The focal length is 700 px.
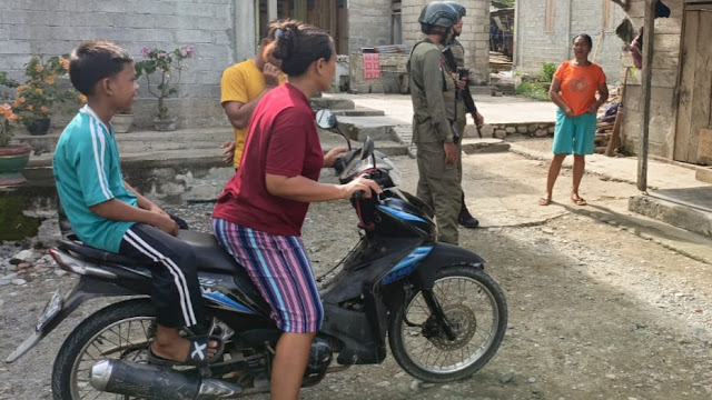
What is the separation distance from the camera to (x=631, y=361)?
12.1 ft

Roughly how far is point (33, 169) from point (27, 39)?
2903mm

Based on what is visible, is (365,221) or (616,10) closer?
(365,221)

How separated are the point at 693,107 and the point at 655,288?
4.66m

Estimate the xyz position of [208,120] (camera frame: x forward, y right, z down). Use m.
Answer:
(9.52, -2.01, -1.09)

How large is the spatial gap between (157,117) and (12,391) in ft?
20.1

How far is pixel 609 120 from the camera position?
415 inches

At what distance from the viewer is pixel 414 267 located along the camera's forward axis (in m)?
3.23

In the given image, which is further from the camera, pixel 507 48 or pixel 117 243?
pixel 507 48

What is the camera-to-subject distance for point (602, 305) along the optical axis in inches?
177

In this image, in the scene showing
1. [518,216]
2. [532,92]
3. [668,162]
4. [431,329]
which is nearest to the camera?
[431,329]

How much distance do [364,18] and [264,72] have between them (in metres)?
16.4

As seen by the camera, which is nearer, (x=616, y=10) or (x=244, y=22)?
(x=244, y=22)

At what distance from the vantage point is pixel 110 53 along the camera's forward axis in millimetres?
2736

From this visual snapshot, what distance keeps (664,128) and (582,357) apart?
20.4 ft

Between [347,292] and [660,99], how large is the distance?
24.0ft

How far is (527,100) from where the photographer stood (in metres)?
17.0

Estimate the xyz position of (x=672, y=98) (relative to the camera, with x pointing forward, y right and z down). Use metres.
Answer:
(8.80, 4.00, -1.29)

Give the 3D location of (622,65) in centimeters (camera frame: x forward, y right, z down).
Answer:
(962, 368, -187)

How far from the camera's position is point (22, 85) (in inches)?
333

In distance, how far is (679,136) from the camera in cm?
880

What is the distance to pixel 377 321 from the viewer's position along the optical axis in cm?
315

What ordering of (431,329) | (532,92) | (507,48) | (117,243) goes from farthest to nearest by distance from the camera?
(507,48) > (532,92) > (431,329) > (117,243)
